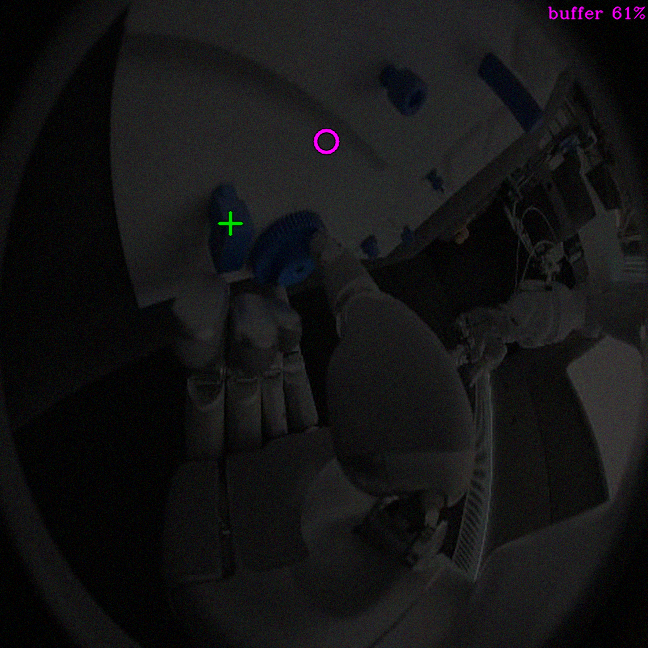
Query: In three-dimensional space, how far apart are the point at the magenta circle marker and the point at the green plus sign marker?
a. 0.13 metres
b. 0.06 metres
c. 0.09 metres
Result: b
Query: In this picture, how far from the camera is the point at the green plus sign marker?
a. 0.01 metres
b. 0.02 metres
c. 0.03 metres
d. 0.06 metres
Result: d
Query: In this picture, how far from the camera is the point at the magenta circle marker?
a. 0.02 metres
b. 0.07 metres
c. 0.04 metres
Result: b
